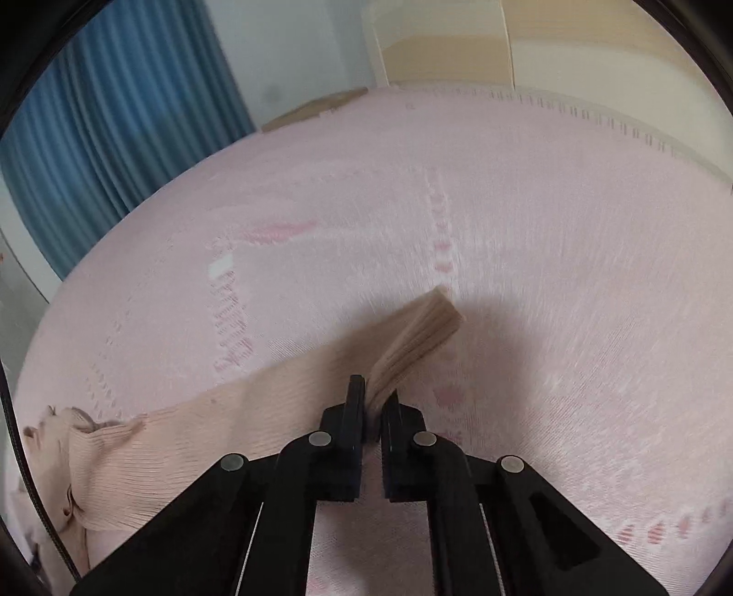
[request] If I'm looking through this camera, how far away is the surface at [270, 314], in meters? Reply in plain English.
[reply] Somewhere near 0.195 meters.
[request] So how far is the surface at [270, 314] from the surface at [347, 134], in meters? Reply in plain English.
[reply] Around 0.484 meters.
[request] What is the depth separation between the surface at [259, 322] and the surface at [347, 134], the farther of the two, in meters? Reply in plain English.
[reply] I'd say 0.312 meters.
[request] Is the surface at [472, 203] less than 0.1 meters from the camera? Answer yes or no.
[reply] No
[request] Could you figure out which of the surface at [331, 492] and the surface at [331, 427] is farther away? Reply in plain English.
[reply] The surface at [331, 427] lies farther out.
